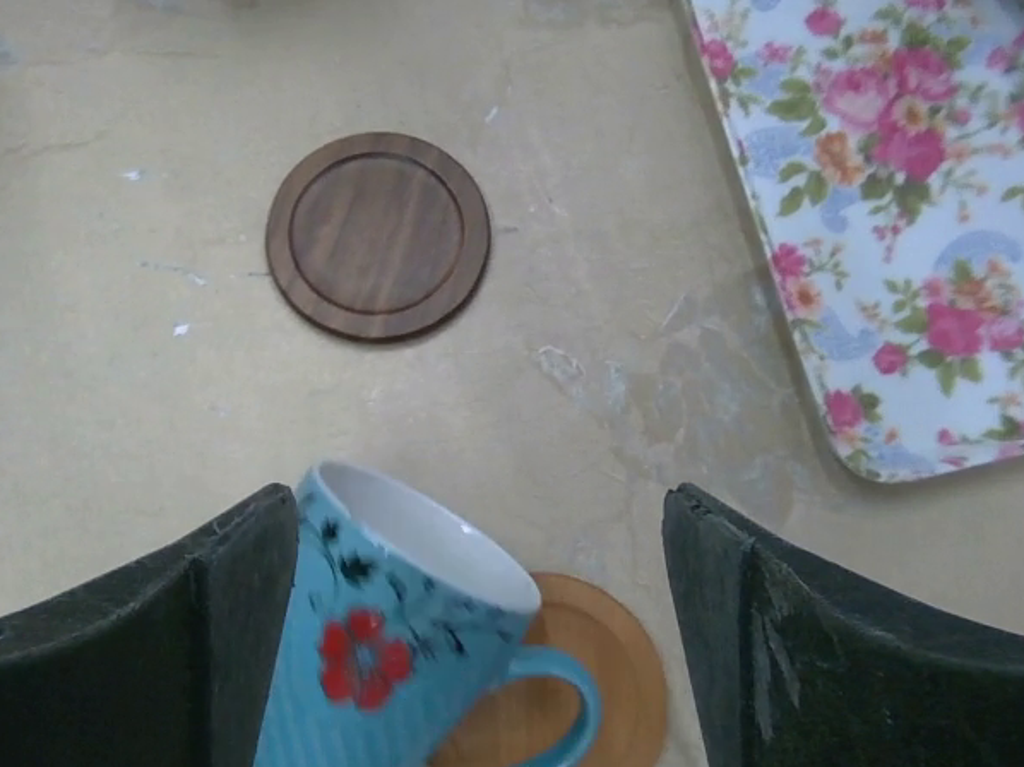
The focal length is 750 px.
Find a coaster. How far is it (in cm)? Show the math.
Location: (381, 214)
Endpoints: (267, 237), (488, 237)
Size in the image = 488 - 267 = 221 px
Physical size ~ 8.8 cm
Depth = focal length * physical size / size in the image = 750 * 8.8 / 221 = 29.9 cm
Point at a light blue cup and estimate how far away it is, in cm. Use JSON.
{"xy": [416, 600], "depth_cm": 19.5}
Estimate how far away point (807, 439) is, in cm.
29.2
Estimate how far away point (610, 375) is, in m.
0.295
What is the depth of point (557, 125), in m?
0.315
